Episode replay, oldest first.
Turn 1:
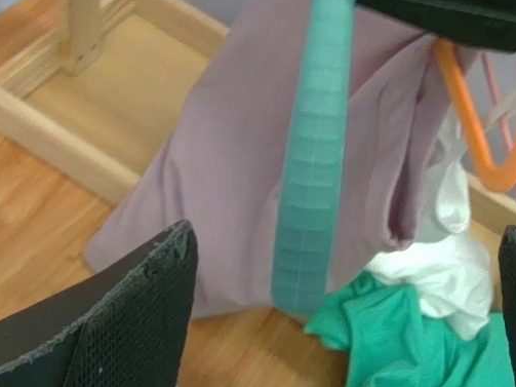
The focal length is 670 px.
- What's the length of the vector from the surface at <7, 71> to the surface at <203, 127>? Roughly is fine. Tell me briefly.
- Around 22cm, point to point.
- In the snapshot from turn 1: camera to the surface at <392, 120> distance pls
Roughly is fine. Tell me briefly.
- 43cm from the camera.
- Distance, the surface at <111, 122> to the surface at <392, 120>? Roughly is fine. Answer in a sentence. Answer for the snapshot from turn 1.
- My estimate is 39cm.
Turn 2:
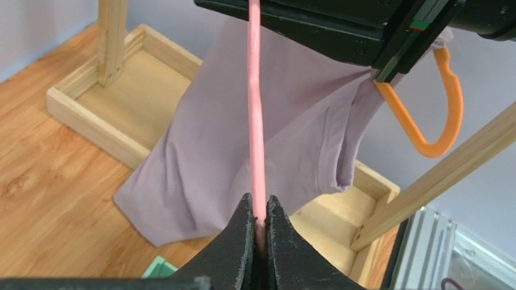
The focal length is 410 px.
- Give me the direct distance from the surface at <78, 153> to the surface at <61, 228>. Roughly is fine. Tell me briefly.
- About 13cm, straight-line.
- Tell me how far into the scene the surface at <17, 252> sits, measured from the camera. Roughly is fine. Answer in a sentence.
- The surface at <17, 252> sits about 53cm away.
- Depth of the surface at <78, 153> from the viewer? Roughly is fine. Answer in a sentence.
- That's 64cm.
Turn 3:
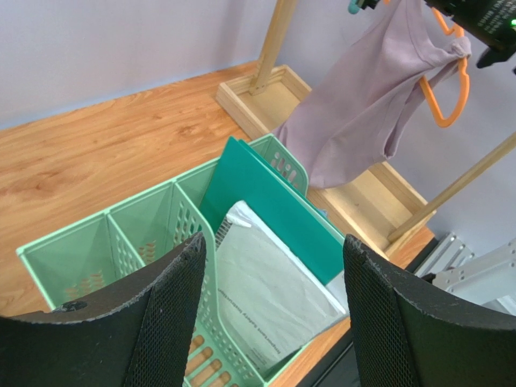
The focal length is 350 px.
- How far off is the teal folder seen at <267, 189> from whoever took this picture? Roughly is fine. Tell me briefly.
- About 41cm from the camera.
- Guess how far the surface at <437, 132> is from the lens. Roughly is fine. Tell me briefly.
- Roughly 78cm from the viewpoint.
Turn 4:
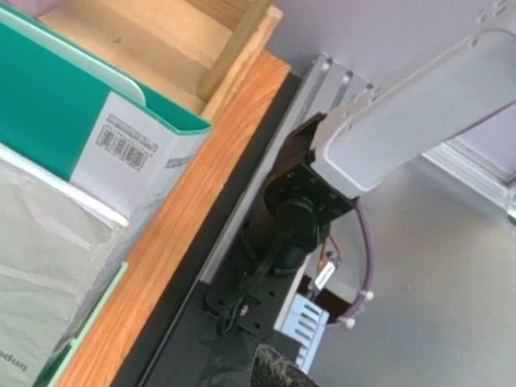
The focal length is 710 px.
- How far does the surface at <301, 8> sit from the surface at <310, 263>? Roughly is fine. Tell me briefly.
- Straight line: 33cm.
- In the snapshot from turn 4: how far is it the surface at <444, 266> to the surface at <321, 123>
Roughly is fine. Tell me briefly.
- Around 31cm.
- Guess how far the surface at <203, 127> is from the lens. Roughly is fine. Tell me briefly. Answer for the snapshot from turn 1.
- Maybe 61cm.
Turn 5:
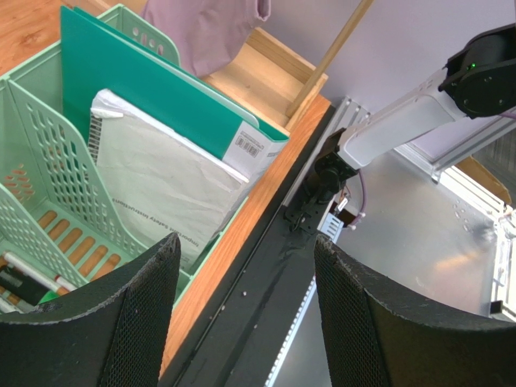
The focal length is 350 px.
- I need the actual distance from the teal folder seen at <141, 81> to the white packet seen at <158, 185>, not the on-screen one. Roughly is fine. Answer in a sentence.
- It's about 13cm.
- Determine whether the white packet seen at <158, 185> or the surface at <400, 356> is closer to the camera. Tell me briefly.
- The surface at <400, 356>, it seems.
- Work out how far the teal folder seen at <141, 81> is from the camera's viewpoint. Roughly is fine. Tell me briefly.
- About 34cm.
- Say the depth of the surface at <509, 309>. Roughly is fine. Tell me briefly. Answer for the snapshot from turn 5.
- 75cm or so.
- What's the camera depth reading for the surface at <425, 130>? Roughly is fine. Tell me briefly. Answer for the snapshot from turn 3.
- 80cm.
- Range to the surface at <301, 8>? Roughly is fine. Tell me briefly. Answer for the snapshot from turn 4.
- 90cm from the camera.
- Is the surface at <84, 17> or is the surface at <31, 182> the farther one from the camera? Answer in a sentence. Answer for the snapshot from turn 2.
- I think the surface at <84, 17>.
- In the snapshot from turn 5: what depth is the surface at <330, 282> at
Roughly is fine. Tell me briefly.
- 12cm, roughly.
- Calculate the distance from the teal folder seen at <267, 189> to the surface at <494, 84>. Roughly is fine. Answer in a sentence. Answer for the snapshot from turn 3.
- I'd say 56cm.
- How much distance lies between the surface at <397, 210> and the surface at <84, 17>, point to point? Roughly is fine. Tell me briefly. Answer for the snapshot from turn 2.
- Close to 66cm.
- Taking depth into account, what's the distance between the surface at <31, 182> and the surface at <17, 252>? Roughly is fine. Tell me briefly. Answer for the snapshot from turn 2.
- Close to 10cm.
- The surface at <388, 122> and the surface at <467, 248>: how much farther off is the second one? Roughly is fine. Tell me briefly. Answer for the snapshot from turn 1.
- About 15cm.
